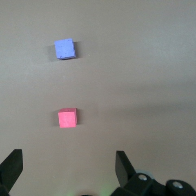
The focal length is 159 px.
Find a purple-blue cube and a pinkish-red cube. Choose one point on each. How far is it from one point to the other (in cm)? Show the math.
Purple-blue cube: at (65, 49), depth ≈ 53.2 cm
Pinkish-red cube: at (67, 119), depth ≈ 57.2 cm
Difference in the image plane ≈ 24.0 cm
Depth difference = 57.2 − 53.2 = 4.0 cm
Distance = √(difference in the image plane² + depth difference²) = √(24.0² + 4.0²) = 24.3 cm
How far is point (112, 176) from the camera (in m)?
0.669
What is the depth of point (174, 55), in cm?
57.2
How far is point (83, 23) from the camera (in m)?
0.569
